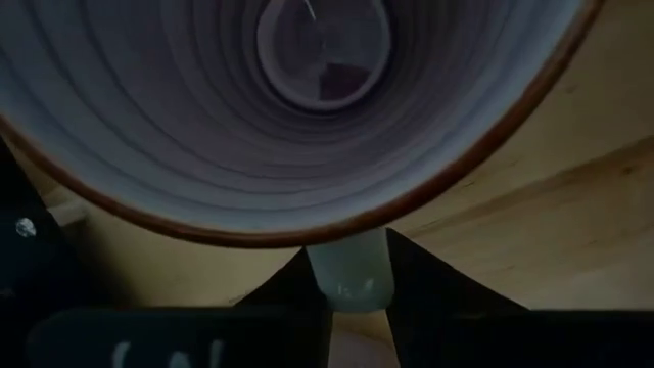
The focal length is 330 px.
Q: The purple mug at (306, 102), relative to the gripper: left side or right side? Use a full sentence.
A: Relative to the end effector, the purple mug at (306, 102) falls on the left.
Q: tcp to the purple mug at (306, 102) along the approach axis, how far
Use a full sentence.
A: Projected onto the approach axis, the distance from the fingertips to the purple mug at (306, 102) comes to 36 mm.
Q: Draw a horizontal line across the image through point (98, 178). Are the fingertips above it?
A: No.
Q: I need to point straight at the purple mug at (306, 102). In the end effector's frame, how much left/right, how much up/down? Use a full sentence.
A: In the gripper's own frame, pointing the fingers straight at the purple mug at (306, 102) calls for a shift of 20 mm to the left and 42 mm up.
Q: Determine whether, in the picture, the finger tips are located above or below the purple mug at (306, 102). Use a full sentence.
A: The finger tips appear below the purple mug at (306, 102) in the picture.
